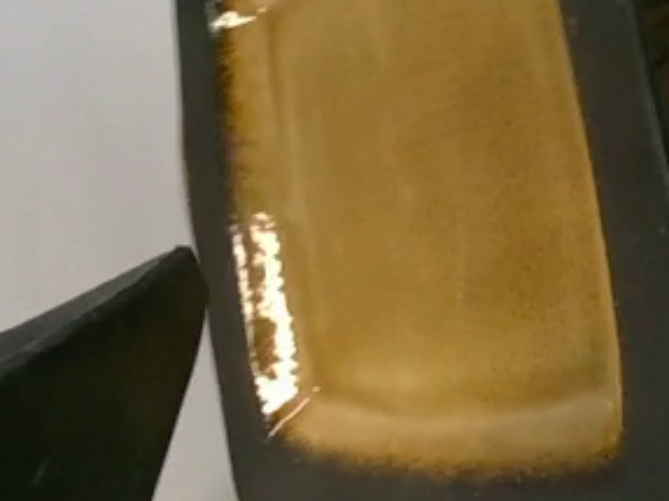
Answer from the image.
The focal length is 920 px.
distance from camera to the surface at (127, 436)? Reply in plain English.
The camera's distance to the surface at (127, 436) comes out to 12.6 cm.

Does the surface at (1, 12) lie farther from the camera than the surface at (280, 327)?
Yes

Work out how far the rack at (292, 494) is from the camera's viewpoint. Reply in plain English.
I don't see the rack anywhere in the frame.

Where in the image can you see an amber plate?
(423, 187)

